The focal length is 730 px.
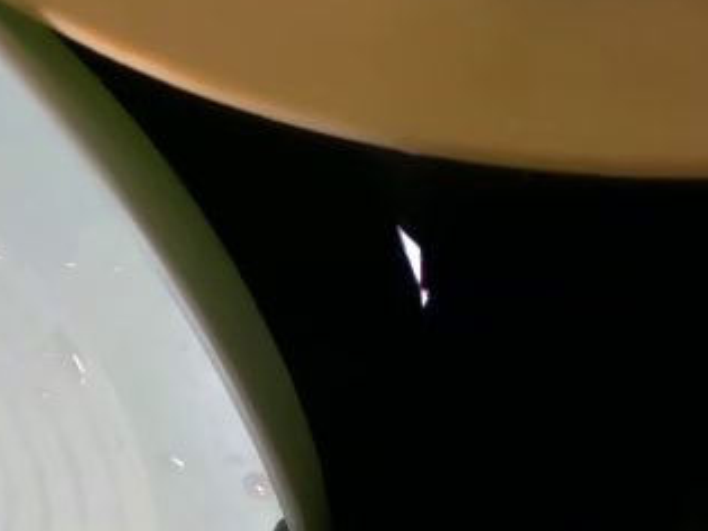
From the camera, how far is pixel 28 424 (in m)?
0.111

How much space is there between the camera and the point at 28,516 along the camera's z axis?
12.0 centimetres

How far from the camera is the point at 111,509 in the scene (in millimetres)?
112

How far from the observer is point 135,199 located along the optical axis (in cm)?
8.8

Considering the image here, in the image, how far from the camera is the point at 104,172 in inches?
3.46

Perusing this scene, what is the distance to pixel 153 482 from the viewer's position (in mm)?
106

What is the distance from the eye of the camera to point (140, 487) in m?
0.107

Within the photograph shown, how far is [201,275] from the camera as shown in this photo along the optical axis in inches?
3.49

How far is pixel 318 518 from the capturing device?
0.279 ft
